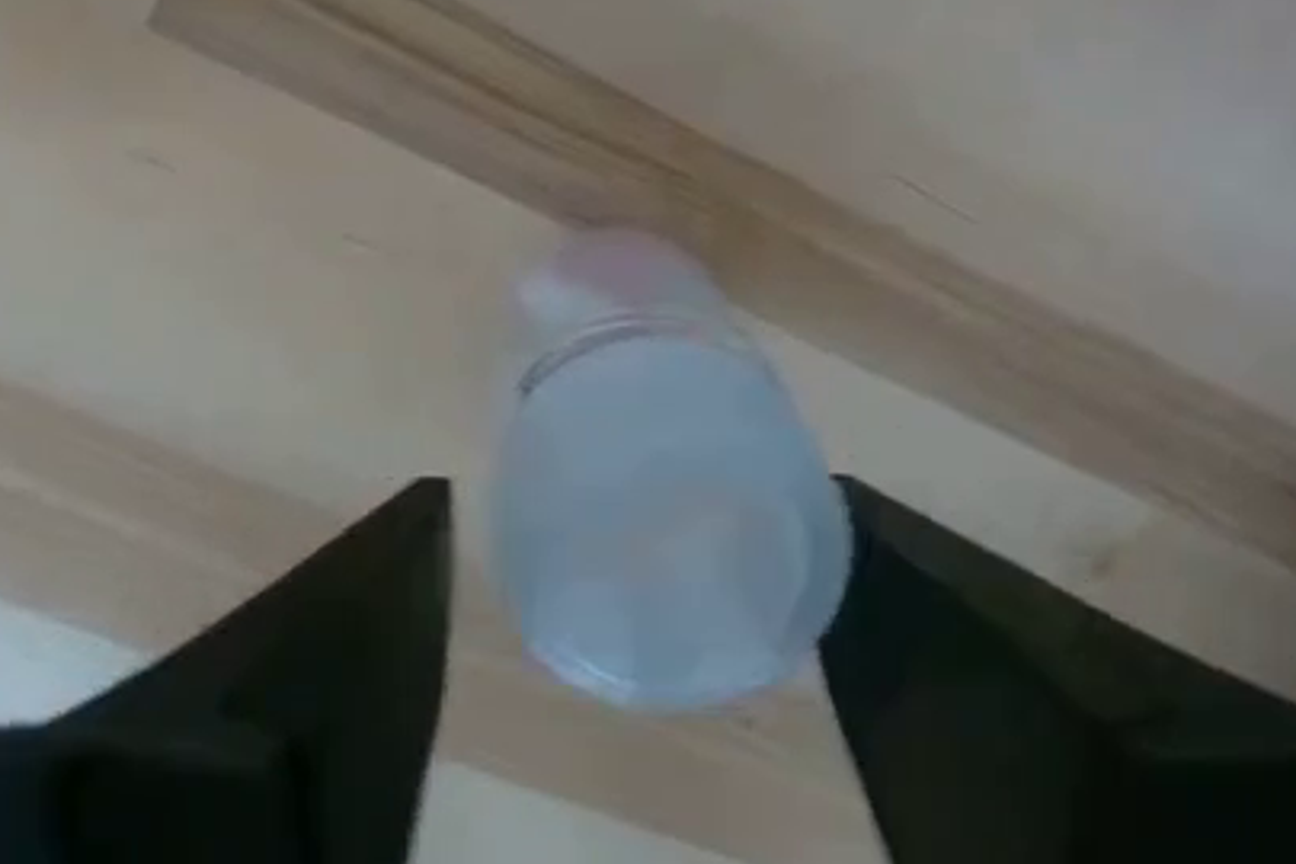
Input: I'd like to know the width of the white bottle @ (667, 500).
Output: 3.3 centimeters.
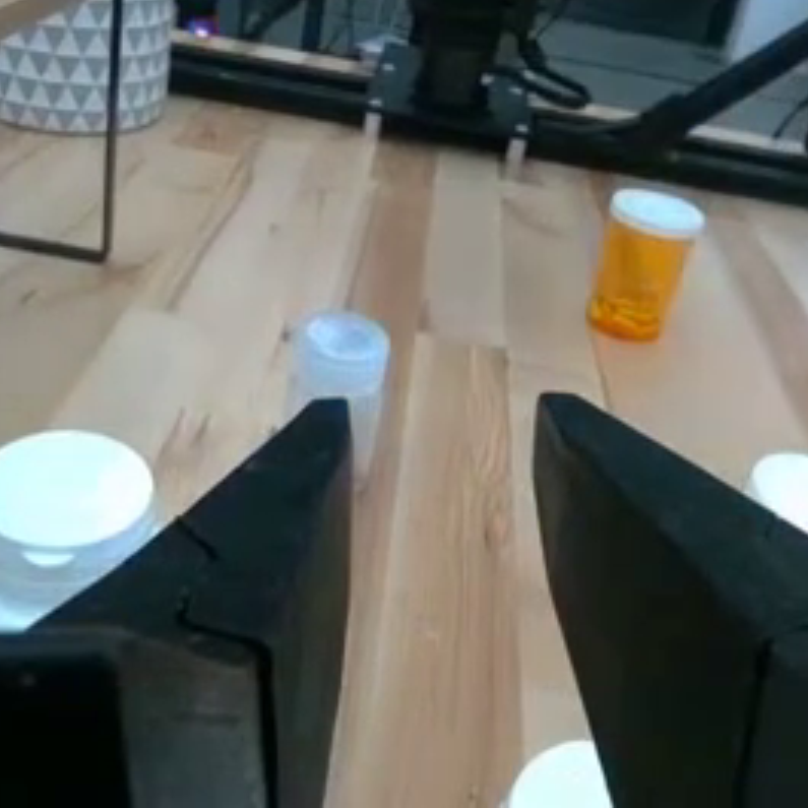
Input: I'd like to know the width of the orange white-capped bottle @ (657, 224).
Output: 3.8 centimeters.
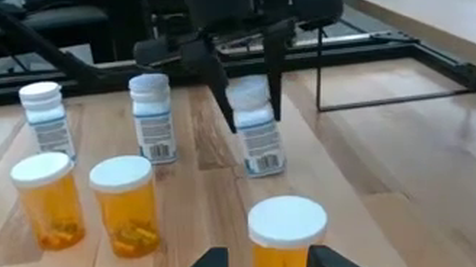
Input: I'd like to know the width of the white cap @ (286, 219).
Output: 4.3 centimeters.
